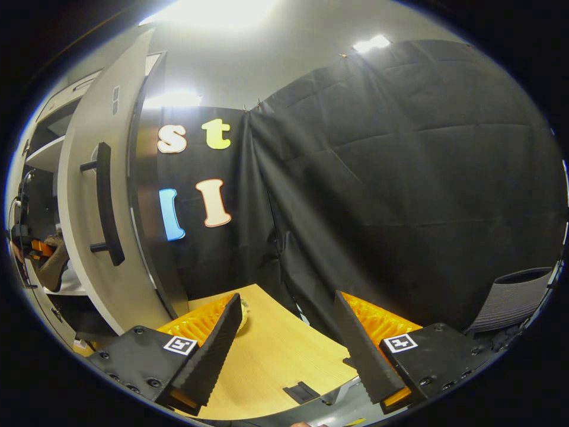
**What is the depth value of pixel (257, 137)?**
approximately 1215 mm

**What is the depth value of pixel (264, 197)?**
approximately 1175 mm

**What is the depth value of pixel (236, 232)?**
approximately 1137 mm

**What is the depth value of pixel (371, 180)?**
approximately 627 mm

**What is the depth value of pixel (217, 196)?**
approximately 1078 mm

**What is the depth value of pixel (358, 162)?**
approximately 662 mm

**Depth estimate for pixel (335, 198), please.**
approximately 767 mm

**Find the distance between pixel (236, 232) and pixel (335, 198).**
approximately 668 mm

